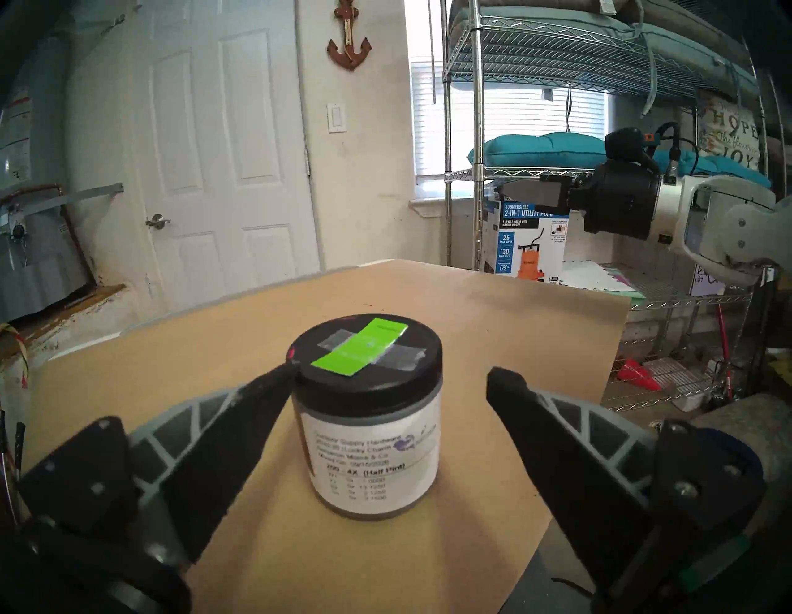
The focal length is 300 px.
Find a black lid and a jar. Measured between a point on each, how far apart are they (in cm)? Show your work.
Black lid: at (372, 373), depth: about 11.6 cm
Jar: at (372, 455), depth: about 11.7 cm
Offset in the image plane: about 3.4 cm
Depth offset = 11.7 - 11.6 = 0.1 cm
Distance = sqrt(offset in the image plane^2 + depth offset^2) = sqrt(3.4^2 + 0.1^2) = 3.4 cm
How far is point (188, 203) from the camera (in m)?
1.234
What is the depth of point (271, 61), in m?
1.031
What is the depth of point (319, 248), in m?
1.303
